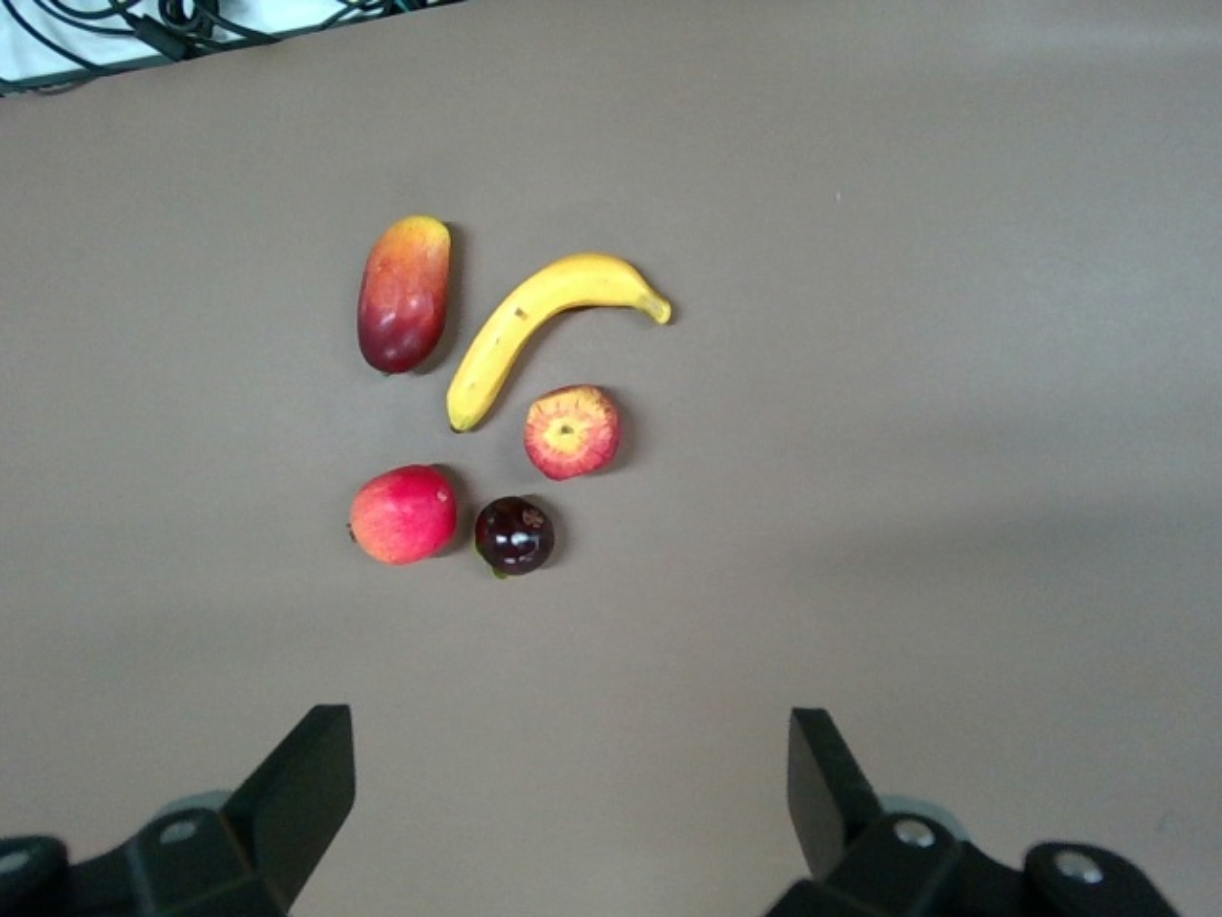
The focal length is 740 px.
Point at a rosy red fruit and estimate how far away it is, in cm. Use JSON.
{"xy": [405, 514], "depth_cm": 54.7}
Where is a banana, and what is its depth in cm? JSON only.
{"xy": [587, 277], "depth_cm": 54.4}
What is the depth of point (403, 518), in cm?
54.7
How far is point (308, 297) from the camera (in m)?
0.61
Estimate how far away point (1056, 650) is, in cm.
55.2
